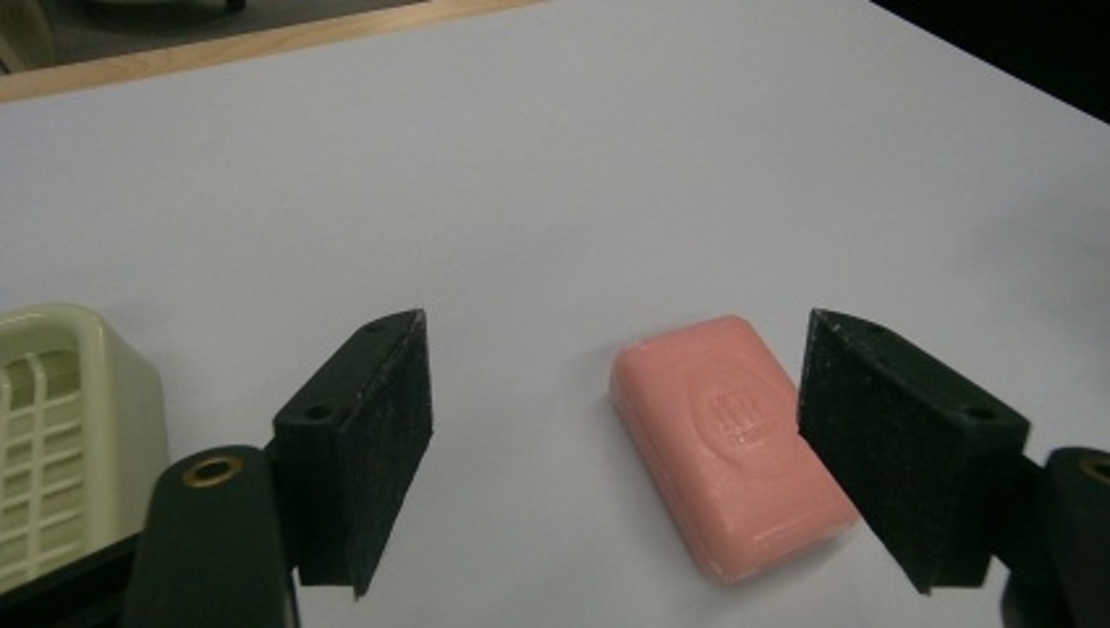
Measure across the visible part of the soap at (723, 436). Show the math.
Physical span ~ 7.6 cm
Opposite edges: (671, 331), (786, 560)
Span in the image = sqrt((786 - 671)**2 + (560 - 331)**2) = 256 px
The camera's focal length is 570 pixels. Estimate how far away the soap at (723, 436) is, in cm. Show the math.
Distance = focal length * physical span / span in the image = 570 * 7.6 / 256 = 16.9 cm
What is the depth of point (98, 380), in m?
0.160
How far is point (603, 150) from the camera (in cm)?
30.0
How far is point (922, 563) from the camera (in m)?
0.072
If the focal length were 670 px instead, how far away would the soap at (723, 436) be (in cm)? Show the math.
Distance = focal length * physical span / span in the image = 670 * 7.6 / 256 = 19.9 cm
